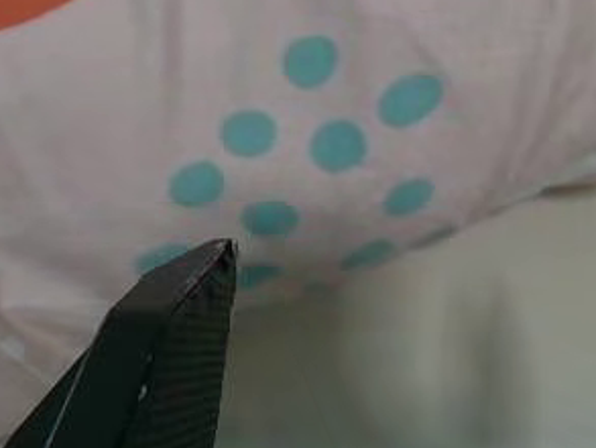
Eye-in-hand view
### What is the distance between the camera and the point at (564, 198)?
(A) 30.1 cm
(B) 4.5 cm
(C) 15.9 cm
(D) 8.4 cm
A

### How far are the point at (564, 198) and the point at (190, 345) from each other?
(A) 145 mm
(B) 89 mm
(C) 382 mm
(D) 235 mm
D

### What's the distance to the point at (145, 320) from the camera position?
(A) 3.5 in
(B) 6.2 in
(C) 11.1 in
A

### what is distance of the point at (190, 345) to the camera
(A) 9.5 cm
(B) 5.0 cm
A

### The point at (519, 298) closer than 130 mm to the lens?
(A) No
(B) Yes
A

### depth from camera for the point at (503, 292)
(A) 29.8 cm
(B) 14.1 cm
A

